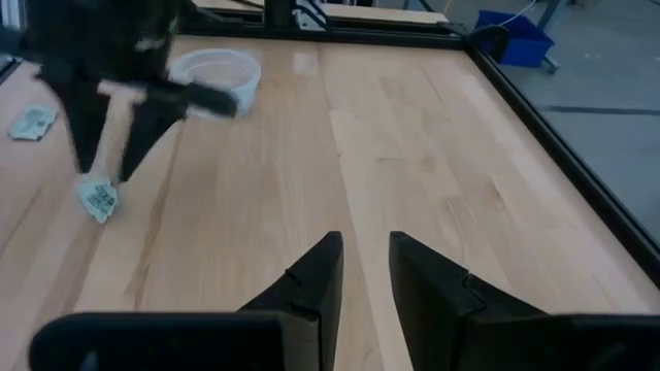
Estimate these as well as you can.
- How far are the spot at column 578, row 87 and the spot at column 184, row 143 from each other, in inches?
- I get 115.6 in.
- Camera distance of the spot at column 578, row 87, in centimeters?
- 243.8 cm or so.
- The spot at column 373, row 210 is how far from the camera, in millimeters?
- About 356 mm from the camera.
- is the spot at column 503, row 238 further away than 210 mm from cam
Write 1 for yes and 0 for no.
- 1
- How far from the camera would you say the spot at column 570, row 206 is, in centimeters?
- About 39.7 cm.
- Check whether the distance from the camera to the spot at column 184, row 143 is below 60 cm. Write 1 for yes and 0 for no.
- 1
